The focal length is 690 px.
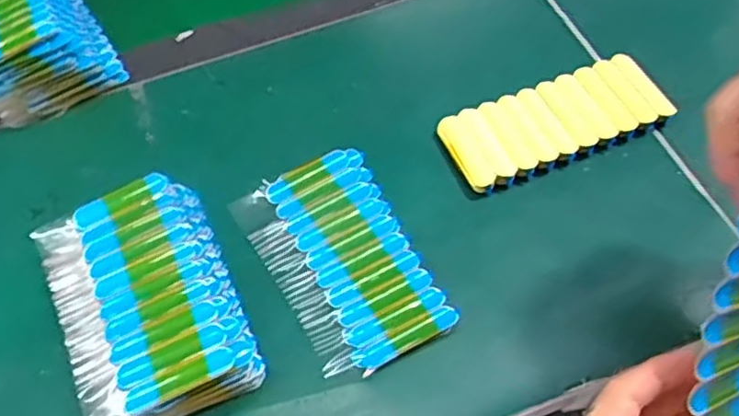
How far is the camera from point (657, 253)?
43.1cm

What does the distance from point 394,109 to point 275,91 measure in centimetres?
9.8

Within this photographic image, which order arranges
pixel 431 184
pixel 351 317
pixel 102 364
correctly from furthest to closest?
pixel 431 184 > pixel 351 317 > pixel 102 364

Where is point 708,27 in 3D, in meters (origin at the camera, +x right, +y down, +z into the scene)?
(0.308, -0.164, 0.630)

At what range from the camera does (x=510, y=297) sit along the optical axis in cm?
42.8

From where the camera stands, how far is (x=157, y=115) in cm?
53.9

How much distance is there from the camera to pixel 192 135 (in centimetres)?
52.6

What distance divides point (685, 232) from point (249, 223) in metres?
0.281

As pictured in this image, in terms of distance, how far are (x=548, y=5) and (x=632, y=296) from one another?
261 mm

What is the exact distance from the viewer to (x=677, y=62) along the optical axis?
0.655 meters

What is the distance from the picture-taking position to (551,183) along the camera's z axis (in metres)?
0.471

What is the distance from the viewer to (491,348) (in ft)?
1.358

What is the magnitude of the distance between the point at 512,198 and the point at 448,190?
0.043 metres

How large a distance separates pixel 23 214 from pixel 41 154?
5.3 cm

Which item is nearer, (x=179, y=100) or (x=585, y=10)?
(x=179, y=100)

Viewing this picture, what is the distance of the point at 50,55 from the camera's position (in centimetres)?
51.5

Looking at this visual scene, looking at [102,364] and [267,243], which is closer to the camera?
[102,364]

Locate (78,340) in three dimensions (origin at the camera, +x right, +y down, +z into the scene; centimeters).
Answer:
(-16.6, 7.6, 39.8)

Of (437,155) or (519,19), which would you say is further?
(519,19)

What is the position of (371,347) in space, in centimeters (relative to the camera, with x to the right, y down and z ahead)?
(0.1, 8.2, 41.0)

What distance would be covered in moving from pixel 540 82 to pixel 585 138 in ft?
0.206

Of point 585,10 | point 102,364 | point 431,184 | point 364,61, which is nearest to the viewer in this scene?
point 102,364

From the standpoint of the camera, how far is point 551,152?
0.466 metres
